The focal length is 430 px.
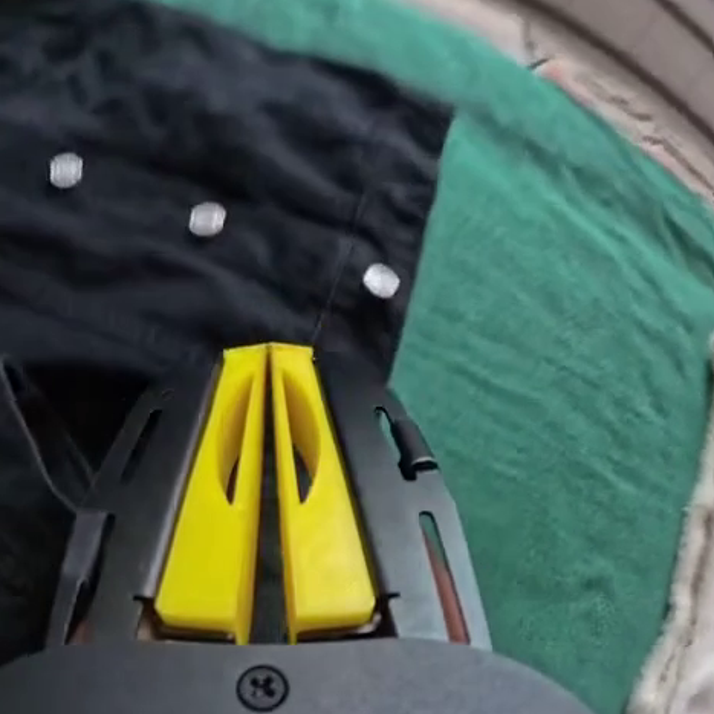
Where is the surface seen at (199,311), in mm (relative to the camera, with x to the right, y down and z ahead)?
(-160, -48, 417)

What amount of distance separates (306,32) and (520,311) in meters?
0.630

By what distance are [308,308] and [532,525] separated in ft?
1.243

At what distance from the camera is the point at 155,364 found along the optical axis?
0.387 m

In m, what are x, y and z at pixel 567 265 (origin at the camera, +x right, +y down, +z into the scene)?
(0.352, -0.149, 0.670)

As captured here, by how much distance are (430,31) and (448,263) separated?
63.2 centimetres

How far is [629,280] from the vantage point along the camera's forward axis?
28.45 inches

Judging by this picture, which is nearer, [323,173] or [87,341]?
[87,341]

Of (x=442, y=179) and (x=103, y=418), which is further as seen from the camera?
(x=442, y=179)

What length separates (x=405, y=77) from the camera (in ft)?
2.313

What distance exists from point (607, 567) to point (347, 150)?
0.686m

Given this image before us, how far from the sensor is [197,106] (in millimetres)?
505

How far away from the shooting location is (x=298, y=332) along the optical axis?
0.440 metres

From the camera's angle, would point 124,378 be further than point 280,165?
No

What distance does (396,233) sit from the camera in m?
0.532

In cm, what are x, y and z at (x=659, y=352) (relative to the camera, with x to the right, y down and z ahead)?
(55.5, -1.1, 69.2)

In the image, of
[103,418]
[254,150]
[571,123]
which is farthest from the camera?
[571,123]

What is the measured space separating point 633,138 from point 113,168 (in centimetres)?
124.7

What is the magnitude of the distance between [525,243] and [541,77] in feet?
2.036

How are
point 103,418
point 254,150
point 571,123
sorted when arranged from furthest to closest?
point 571,123, point 254,150, point 103,418

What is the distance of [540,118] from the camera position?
799 millimetres

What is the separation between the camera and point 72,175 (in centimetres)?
41.7

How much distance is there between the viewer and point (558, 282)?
646mm
